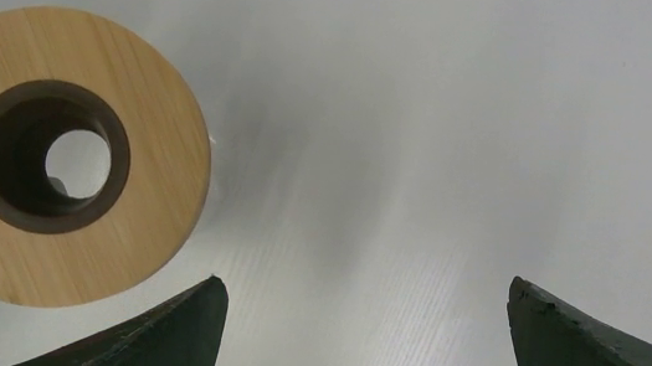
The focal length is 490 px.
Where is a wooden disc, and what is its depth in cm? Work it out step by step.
Location: (63, 70)
Edges: (96, 16), (96, 299)
Apparent span = 299 − 16 = 283 px
Actual span ≈ 11.4 cm
Distance = focal length × actual span / apparent span = 490 × 11.4 / 283 = 19.7 cm
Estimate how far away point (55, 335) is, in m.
0.33
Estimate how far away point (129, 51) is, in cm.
19.4
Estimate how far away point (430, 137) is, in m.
0.35
